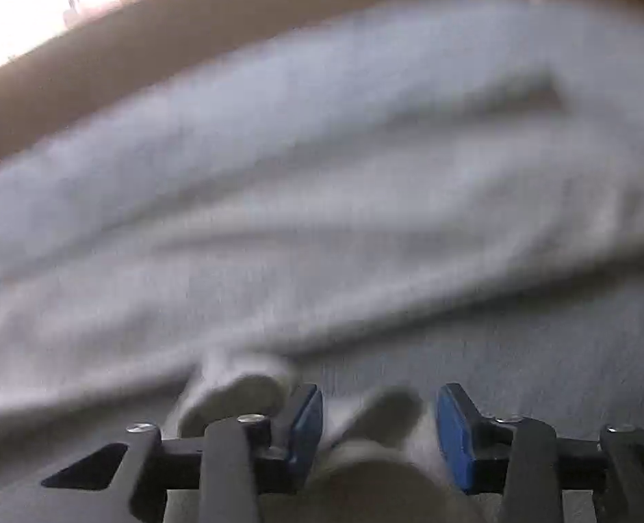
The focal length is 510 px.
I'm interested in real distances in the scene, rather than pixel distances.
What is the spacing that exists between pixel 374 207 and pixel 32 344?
10.07 inches

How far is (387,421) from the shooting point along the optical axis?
207mm

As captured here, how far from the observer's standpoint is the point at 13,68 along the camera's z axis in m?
1.220

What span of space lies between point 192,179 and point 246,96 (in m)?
0.175

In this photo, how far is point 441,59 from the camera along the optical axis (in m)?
0.504

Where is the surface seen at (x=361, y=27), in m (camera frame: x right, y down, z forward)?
(0.049, -0.332, 0.669)

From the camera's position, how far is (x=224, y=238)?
0.343 metres

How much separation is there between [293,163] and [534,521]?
0.360 metres

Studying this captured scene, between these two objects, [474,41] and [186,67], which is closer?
[474,41]

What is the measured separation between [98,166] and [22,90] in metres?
1.043

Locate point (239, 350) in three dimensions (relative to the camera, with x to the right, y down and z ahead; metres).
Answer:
(-0.043, 0.045, 0.258)

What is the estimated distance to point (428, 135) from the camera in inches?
14.76

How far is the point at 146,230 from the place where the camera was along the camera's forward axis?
0.384 meters

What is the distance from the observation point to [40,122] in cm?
132.2

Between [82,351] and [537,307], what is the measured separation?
0.267 m

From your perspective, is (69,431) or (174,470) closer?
(174,470)

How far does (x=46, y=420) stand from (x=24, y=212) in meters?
0.346

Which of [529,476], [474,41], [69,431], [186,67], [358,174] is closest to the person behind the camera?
[529,476]

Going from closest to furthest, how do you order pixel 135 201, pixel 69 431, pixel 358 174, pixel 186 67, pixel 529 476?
pixel 529 476 < pixel 69 431 < pixel 358 174 < pixel 135 201 < pixel 186 67

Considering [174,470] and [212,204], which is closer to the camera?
[174,470]

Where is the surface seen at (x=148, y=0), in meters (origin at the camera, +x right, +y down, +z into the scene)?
(-0.493, -0.707, 1.207)

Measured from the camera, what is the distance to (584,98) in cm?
37.8

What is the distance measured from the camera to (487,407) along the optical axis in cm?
20.0
